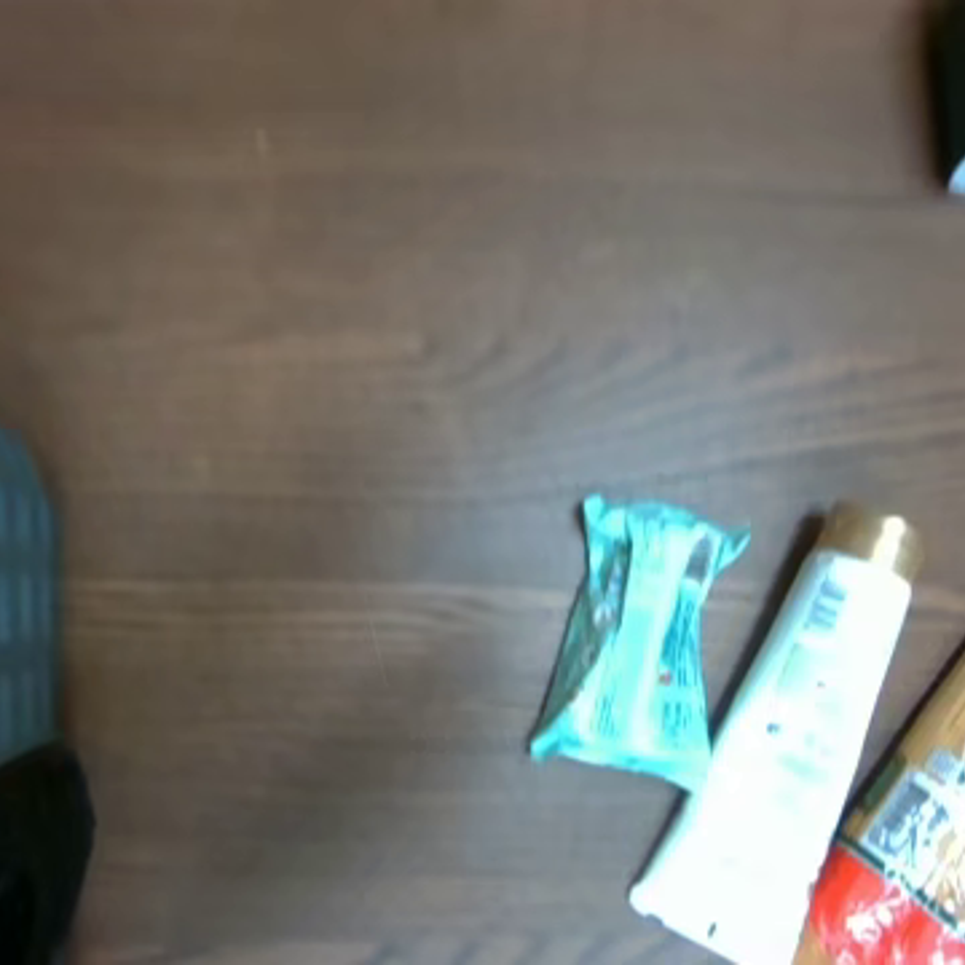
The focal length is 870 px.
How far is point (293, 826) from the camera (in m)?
0.395
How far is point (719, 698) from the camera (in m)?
0.423
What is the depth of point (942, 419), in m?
0.453
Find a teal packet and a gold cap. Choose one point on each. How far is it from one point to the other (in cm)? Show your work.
Teal packet: at (623, 722), depth ≈ 38.7 cm
Gold cap: at (867, 534), depth ≈ 39.4 cm
Difference across the image ≈ 13.9 cm
Depth difference = 39.4 − 38.7 = 0.7 cm
Distance = √(difference across the image² + depth difference²) = √(13.9² + 0.7²) = 13.9 cm
